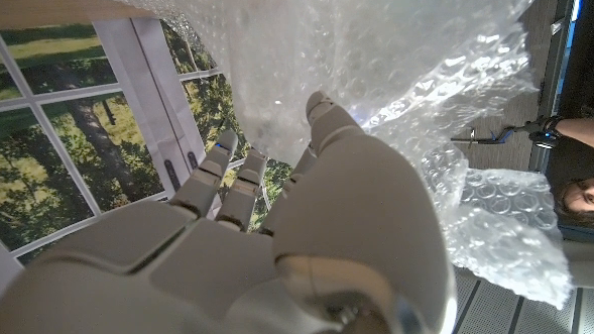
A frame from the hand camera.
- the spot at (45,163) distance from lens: 37.7 centimetres
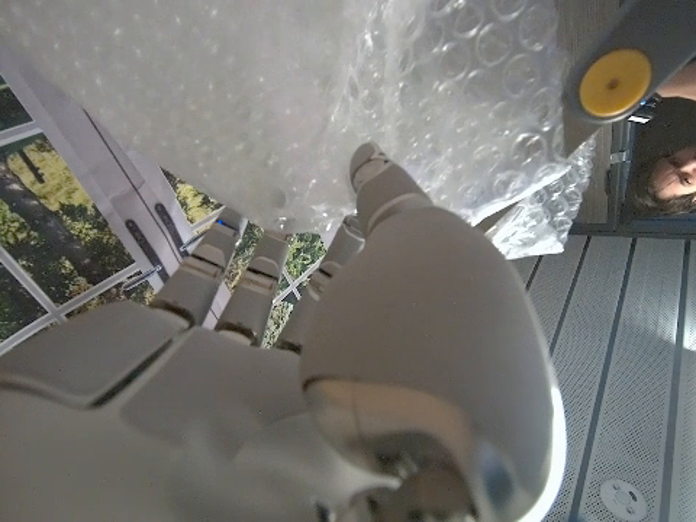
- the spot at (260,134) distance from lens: 13.7 centimetres
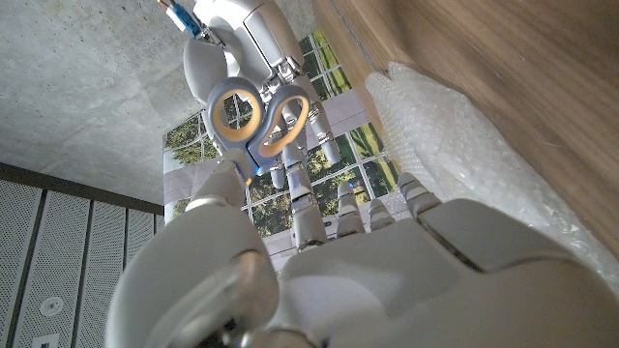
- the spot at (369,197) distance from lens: 64.1 centimetres
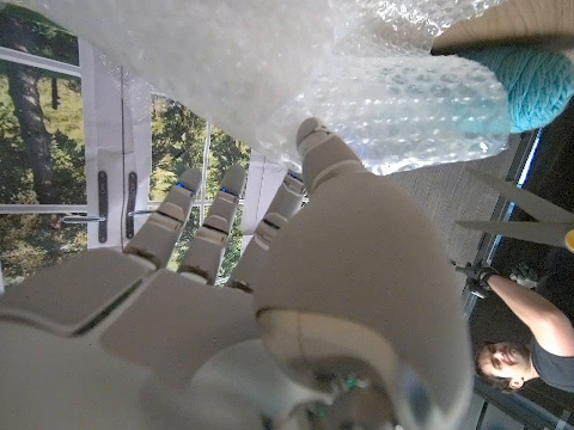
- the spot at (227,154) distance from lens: 61.0 centimetres
